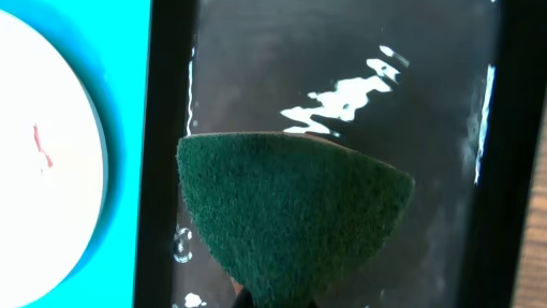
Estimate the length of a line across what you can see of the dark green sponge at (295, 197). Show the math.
Real span ≈ 4.1 cm
Endpoints: (211, 252), (362, 155)
Span in the image = √((362 - 211)² + (252 - 155)²) = 179 px
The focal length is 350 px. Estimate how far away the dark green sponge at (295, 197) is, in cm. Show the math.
Distance from the camera = focal length · real span / span in the image = 350 · 4.1 / 179 = 8.0 cm
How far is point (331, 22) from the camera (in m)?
0.198
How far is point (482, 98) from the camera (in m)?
0.192
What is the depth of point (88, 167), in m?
0.213
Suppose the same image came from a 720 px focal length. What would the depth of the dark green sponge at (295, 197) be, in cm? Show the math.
Distance from the camera = focal length · real span / span in the image = 720 · 4.1 / 179 = 16.5 cm
